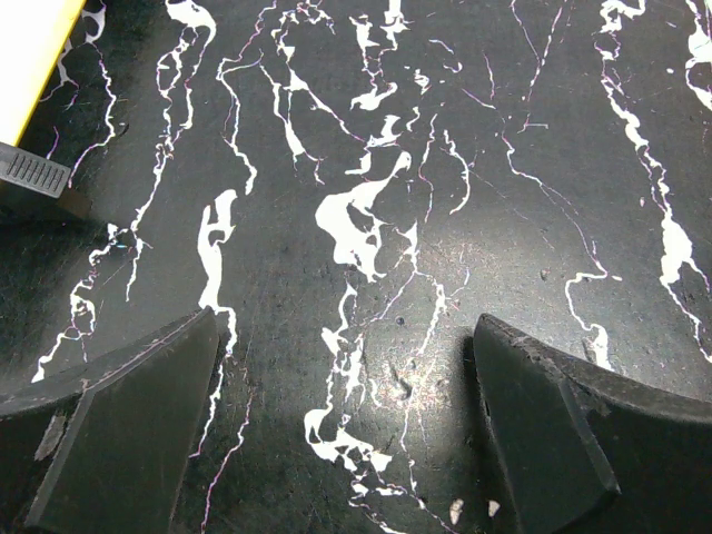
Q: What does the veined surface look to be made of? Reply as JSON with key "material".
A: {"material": "marble or a marble-look laminate"}
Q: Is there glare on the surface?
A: Yes, a soft bright patch
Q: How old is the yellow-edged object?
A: Can't tell from the photo
Q: What is the depth value of the spot @ (25, 67) (cm)? Roughly is fine.
A: 16
Q: From the camera, how far is pixel (170, 95) (cm)? Roughly is fine.
A: 19
